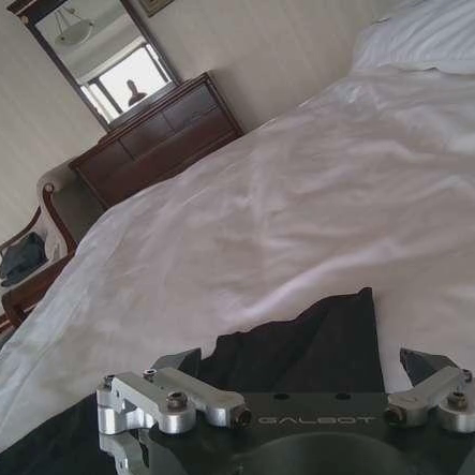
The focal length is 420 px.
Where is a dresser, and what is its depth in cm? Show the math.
Position in the image: (190, 122)
Opposite edges: (87, 185), (223, 101)
Size in the image = √((223 - 87)² + (185 - 101)²) = 160 px
Real size ≈ 113.2 cm
Distance from the camera = focal length × real size / size in the image = 420 × 113.2 / 160 = 297.1 cm
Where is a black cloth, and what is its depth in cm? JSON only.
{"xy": [56, 471], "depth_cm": 41.6}
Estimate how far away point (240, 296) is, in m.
0.518
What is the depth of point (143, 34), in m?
2.984
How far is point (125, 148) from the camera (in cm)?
289.5
